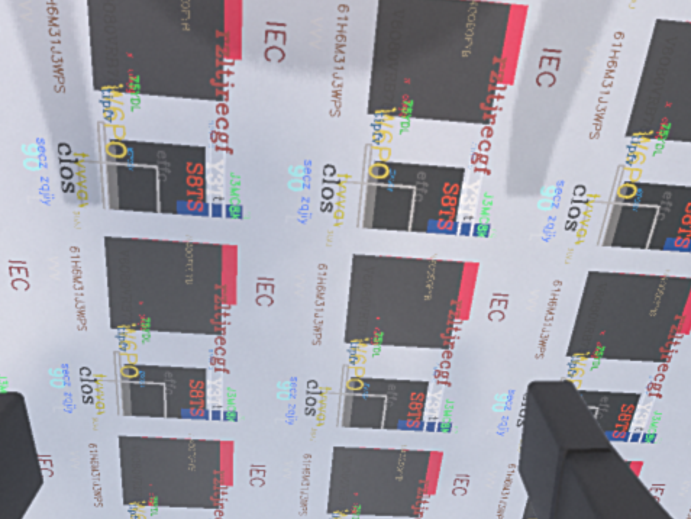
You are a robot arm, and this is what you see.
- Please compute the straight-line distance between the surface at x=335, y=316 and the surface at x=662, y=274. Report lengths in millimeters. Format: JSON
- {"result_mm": 76}
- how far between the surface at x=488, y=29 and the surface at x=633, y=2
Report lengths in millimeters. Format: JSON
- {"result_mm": 28}
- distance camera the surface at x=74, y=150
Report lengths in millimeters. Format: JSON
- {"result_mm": 133}
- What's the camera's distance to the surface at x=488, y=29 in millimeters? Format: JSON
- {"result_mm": 125}
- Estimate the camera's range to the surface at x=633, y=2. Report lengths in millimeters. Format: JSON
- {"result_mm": 124}
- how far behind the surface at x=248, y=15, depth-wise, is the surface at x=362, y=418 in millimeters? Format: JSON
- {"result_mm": 39}
